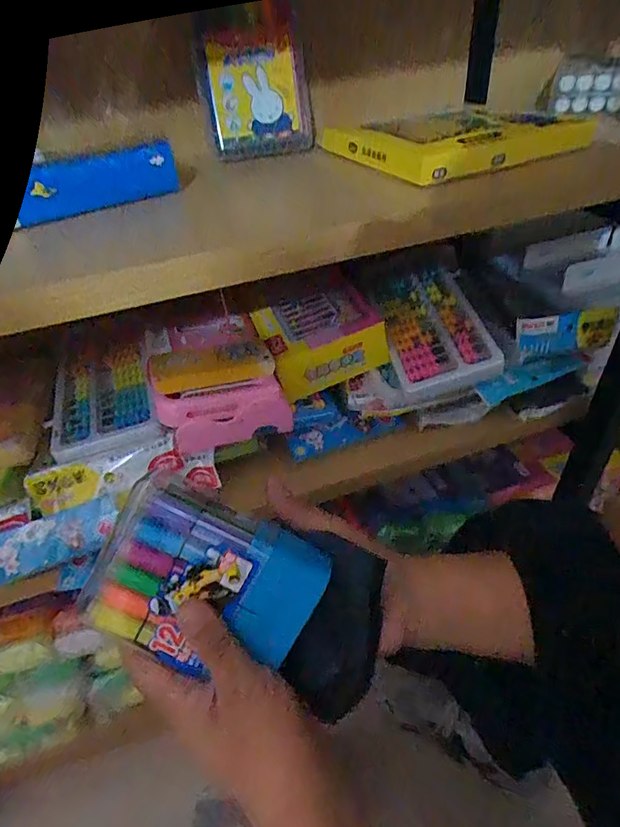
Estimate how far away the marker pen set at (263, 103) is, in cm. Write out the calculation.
Endpoints: (253, 32), (253, 158)
True size ≈ 11.8 cm
Size in the image = 158 − 32 = 126 px
Focal length ≈ 470 px
Distance = focal length × true size ÷ size in the image = 470 × 11.8 ÷ 126 = 44.0 cm
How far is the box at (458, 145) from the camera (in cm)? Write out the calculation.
Endpoints: (345, 159), (597, 119)
True size ≈ 23.4 cm
Size in the image = √((597 − 345)² + (159 − 119)²) = 255 px
Distance = focal length × true size ÷ size in the image = 470 × 23.4 ÷ 255 = 43.1 cm
